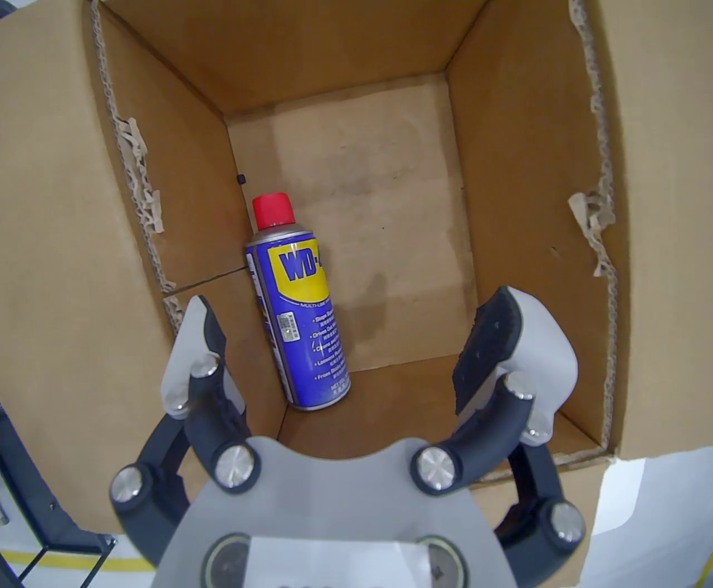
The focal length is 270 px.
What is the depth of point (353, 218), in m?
0.271
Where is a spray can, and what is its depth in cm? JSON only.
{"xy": [283, 251], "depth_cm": 21.4}
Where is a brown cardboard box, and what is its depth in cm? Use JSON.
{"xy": [447, 125], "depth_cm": 25.2}
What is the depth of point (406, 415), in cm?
22.3
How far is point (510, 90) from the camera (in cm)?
16.6
